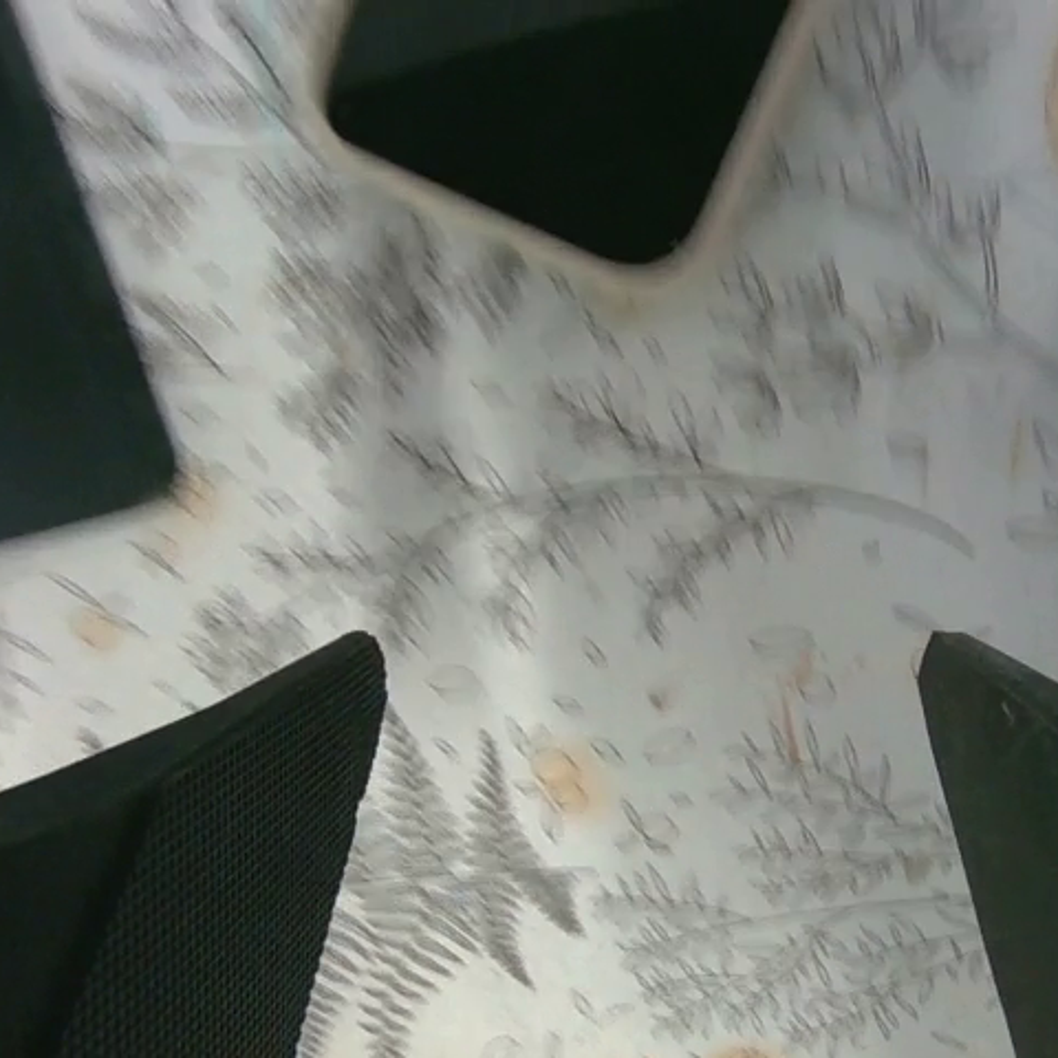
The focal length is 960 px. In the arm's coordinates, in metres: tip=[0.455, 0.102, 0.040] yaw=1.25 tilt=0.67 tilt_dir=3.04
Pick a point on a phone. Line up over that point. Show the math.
Phone: pixel (563, 120)
Going straight down, the gripper lands at: (685, 598)
Offset right in the image ≈ -0.019 m
Offset up in the image ≈ 0.084 m
Image right, in the arm's axes = (cos(yaw), sin(yaw)) = (cos(1.25), sin(1.25)) = (0.315, 0.949)
Image up, in the arm's axes = (-sin(yaw), cos(yaw)) = (-0.949, 0.315)
Move = offset right × image right + offset up × image up = -0.019 × (0.315, 0.949) + 0.084 × (-0.949, 0.315) = (-0.086, 0.008) m
Target = tip + move = (0.455, 0.102) + (-0.086, 0.008) = (0.369, 0.110) m
Length of the move = √((-0.086)² + 0.008²) = 0.086 m
Lined up before moving (within 0.02 m)? 0.086 ≥ 0.02, so no
